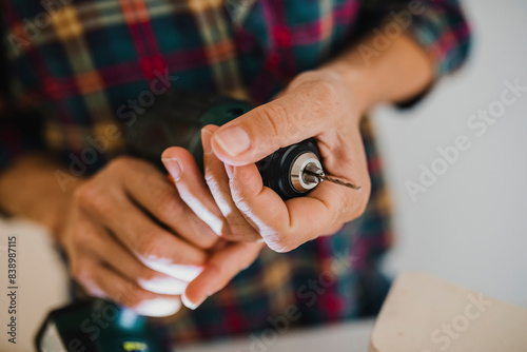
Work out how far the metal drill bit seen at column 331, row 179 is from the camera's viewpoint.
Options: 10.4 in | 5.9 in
10.4 in
